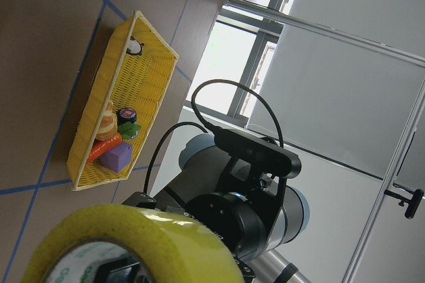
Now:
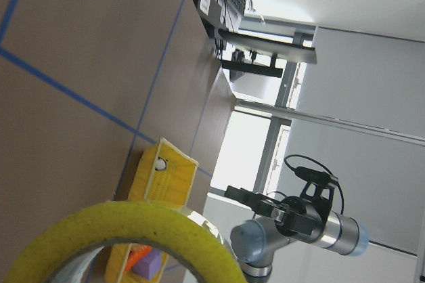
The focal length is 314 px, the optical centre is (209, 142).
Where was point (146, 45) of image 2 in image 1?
out of view
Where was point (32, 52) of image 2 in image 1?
out of view
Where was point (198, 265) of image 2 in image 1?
moved
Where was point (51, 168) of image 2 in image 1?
out of view
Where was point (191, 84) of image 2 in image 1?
out of view
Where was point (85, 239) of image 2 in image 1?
on the gripper
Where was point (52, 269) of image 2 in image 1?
on the gripper
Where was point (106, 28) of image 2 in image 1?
out of view
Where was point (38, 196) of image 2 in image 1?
out of view
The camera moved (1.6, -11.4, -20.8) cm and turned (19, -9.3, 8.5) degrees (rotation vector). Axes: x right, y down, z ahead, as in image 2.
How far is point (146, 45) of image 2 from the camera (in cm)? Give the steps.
Same point in image 1: out of view, so can't triangulate
Depth by eye ≈ 75.3 cm
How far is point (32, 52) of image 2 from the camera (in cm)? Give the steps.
Same point in image 1: out of view, so can't triangulate
Depth by eye ≈ 48.2 cm
